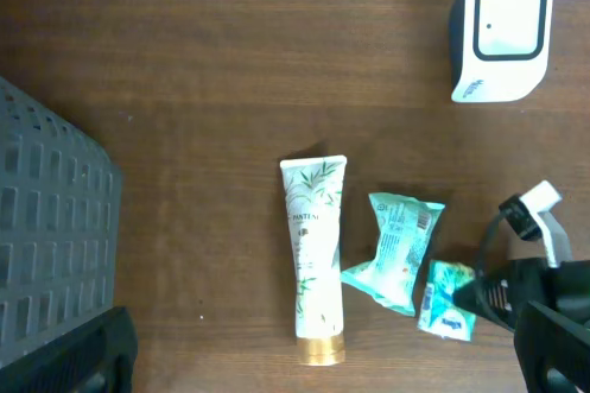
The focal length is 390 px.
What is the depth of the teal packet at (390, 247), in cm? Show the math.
Real size ≈ 11.2 cm
Edge pixels: (376, 300), (404, 196)
Apparent size = sqrt((404 - 376)^2 + (300 - 196)^2) = 108 px
Depth = focal length * real size / apparent size = 390 * 11.2 / 108 = 40.4 cm
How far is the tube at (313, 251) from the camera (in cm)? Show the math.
Real size ≈ 21.0 cm
Edge pixels: (313, 158), (313, 365)
Apparent size = 365 - 158 = 207 px
Depth = focal length * real size / apparent size = 390 * 21.0 / 207 = 39.6 cm
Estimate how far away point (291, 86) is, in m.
0.455
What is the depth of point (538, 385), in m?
0.086
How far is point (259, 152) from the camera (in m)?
0.444
